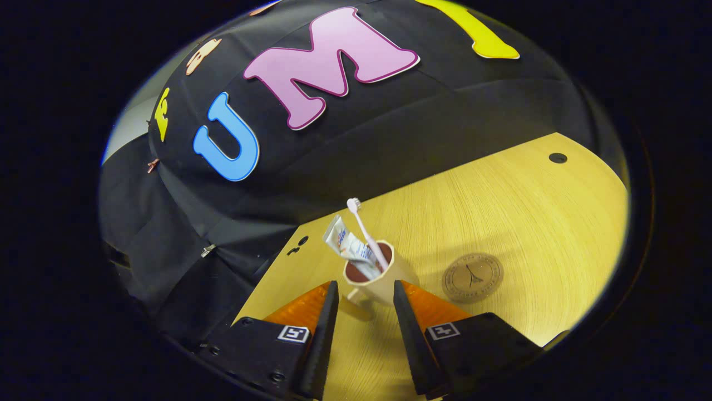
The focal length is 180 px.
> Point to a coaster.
(472, 277)
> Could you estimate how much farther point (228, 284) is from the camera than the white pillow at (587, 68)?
no white pillow in this image
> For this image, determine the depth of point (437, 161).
43.0 cm
